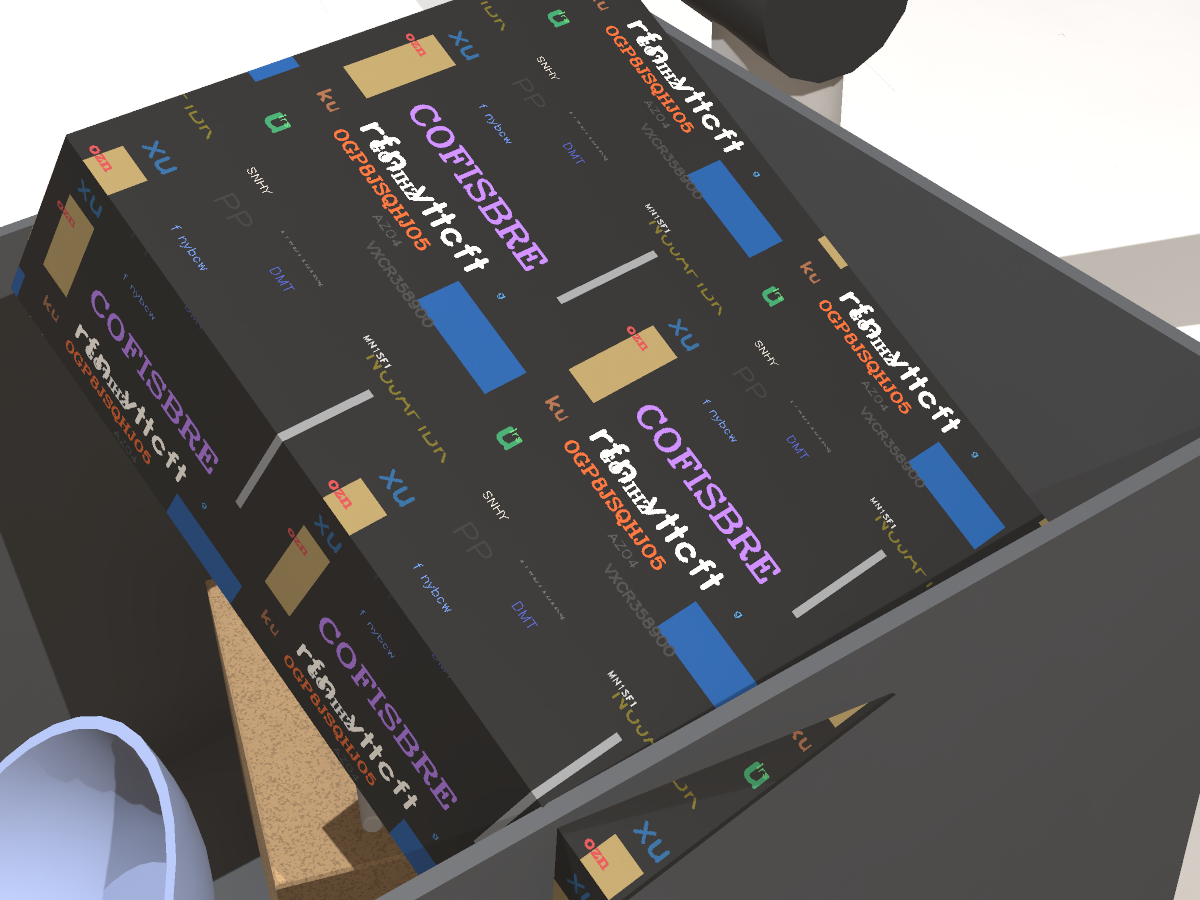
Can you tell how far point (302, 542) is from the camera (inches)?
16 inches

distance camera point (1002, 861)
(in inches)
20 inches

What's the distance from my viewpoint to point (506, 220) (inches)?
18 inches

